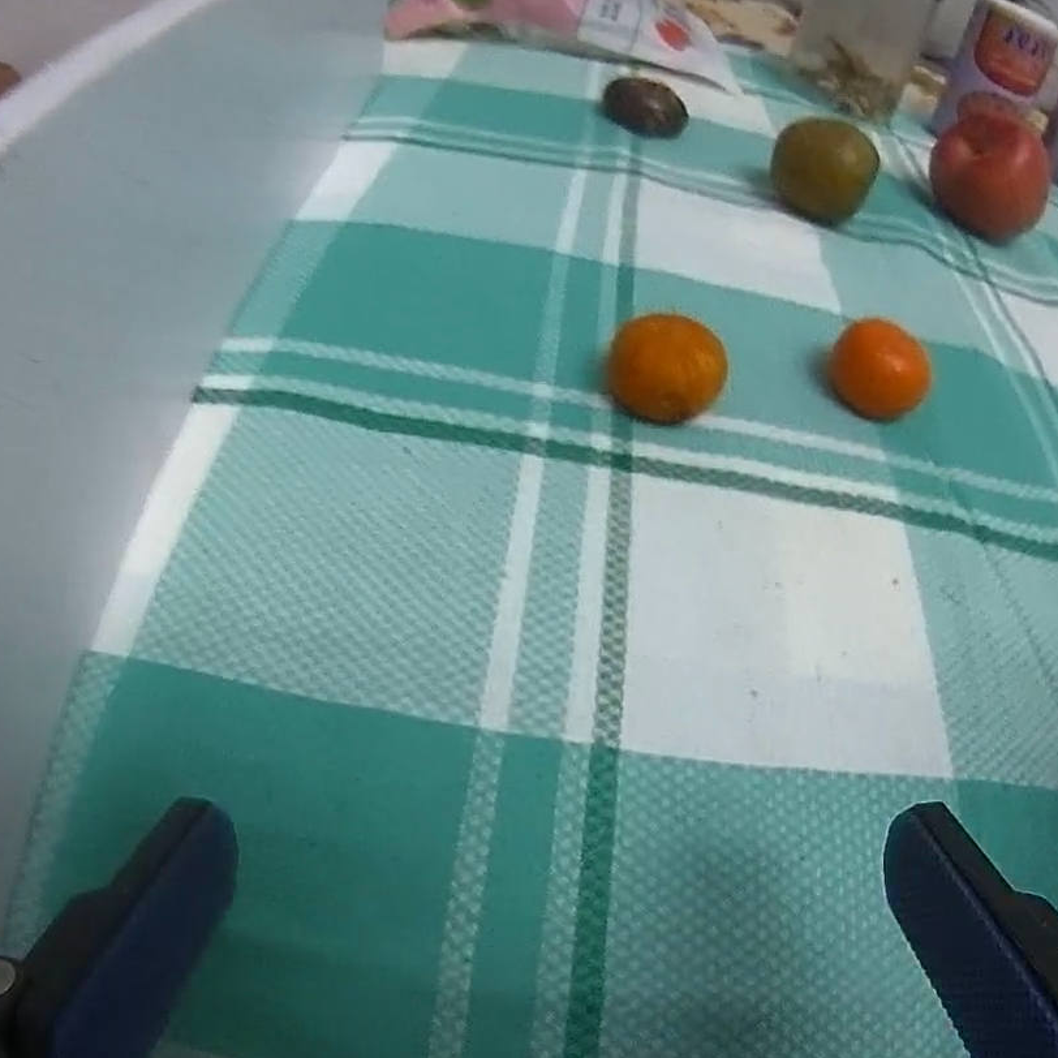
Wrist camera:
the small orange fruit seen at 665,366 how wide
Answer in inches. 1.2 inches
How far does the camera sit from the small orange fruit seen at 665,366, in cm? 20.1 centimetres
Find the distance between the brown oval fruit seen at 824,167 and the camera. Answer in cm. 29.0 centimetres
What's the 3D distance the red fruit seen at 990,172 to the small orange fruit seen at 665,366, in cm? 25.9 centimetres
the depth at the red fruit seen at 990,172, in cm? 31.4 centimetres
